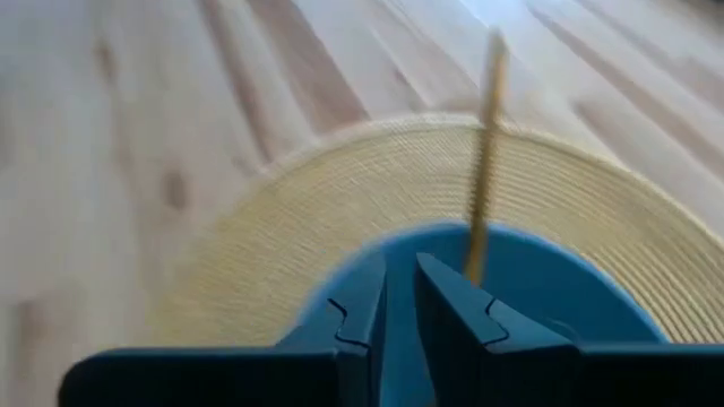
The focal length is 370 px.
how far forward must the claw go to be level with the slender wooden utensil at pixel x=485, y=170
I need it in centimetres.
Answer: 14.9 cm
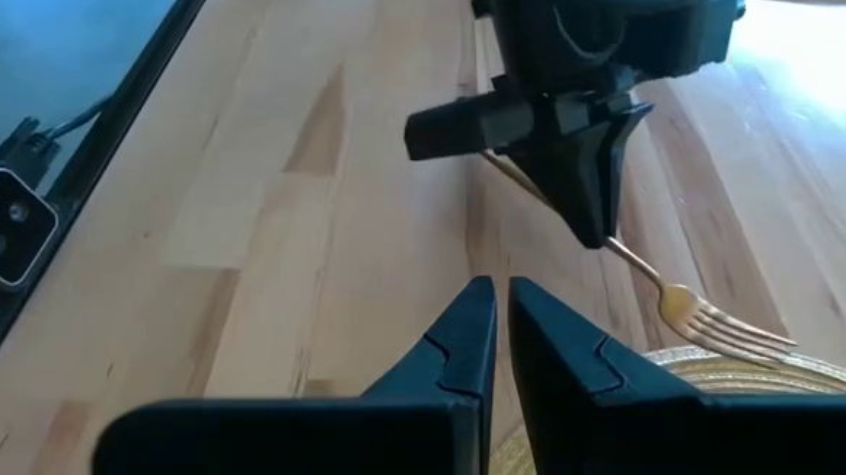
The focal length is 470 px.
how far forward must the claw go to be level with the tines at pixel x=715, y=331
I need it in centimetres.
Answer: 13.2 cm
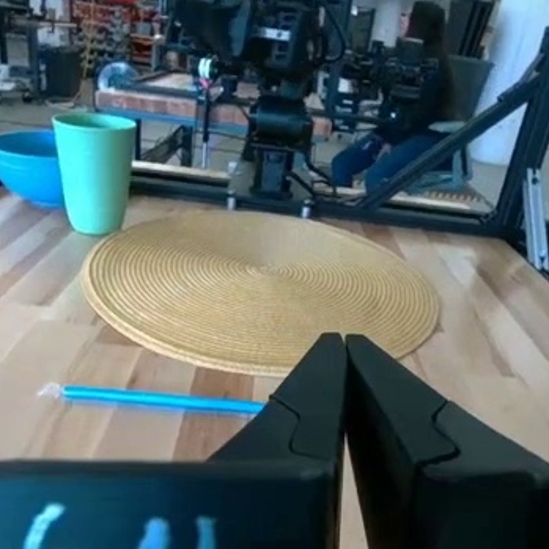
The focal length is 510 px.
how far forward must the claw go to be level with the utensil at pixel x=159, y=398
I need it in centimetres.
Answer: 20.2 cm
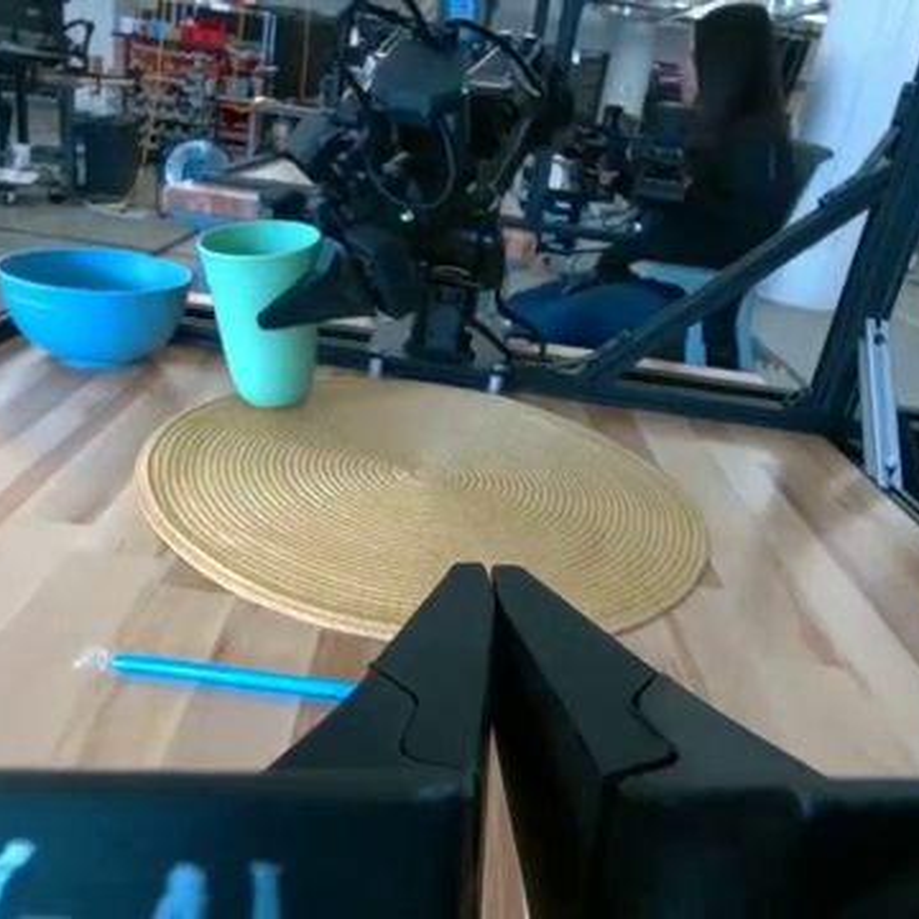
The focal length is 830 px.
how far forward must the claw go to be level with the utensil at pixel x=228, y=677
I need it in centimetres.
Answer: 20.5 cm
